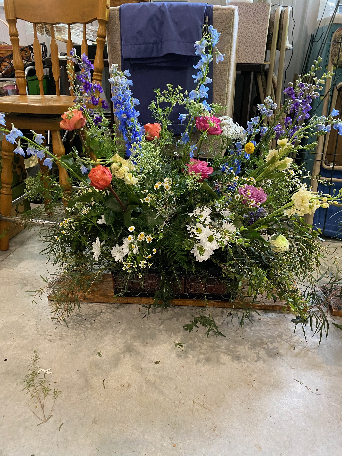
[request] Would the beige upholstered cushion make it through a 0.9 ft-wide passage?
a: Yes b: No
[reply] b
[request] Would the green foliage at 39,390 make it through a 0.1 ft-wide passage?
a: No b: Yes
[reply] a
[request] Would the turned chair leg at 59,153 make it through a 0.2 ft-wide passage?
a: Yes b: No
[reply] a
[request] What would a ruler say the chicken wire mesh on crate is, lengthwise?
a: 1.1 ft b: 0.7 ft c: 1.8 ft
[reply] a
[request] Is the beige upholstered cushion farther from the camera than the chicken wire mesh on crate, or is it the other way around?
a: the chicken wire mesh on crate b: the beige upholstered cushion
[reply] b
